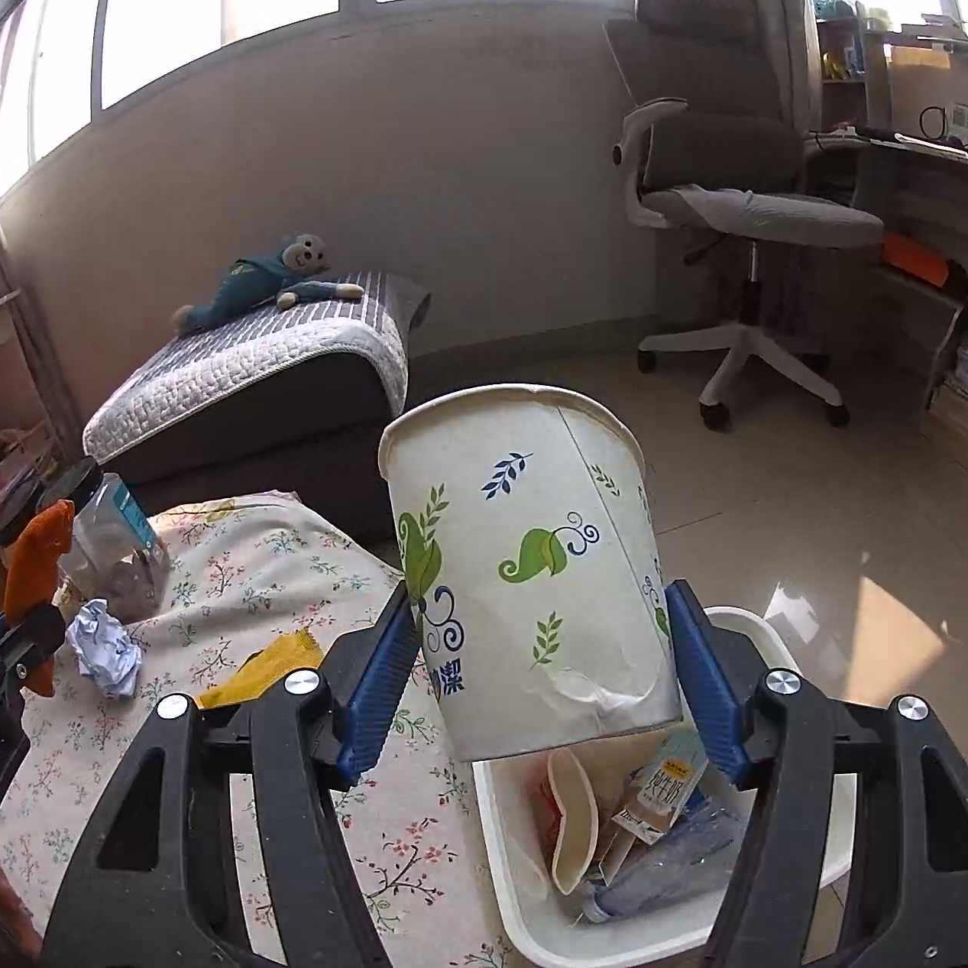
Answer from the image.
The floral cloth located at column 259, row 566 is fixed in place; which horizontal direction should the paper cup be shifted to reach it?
left
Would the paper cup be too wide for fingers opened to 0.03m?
yes
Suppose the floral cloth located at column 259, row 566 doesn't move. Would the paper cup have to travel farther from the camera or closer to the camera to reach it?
farther
